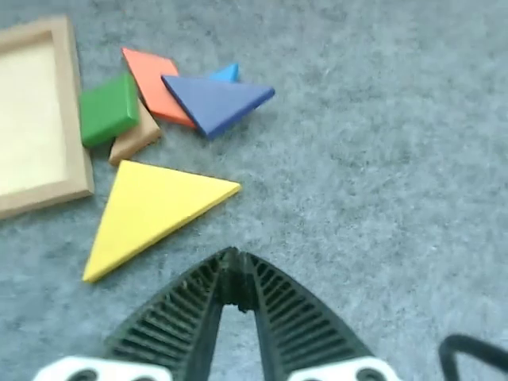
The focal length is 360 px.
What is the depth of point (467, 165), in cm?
20.8
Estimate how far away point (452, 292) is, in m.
0.188
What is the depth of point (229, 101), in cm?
20.6
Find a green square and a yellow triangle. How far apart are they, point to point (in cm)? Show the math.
Green square: pixel (107, 107), depth ≈ 20.2 cm
Yellow triangle: pixel (148, 205), depth ≈ 19.2 cm
Gap across the image ≈ 6.1 cm
Depth gap = 20.2 - 19.2 = 1.0 cm
Distance = sqrt(gap across the image^2 + depth gap^2) = sqrt(6.1^2 + 1.0^2) = 6.2 cm
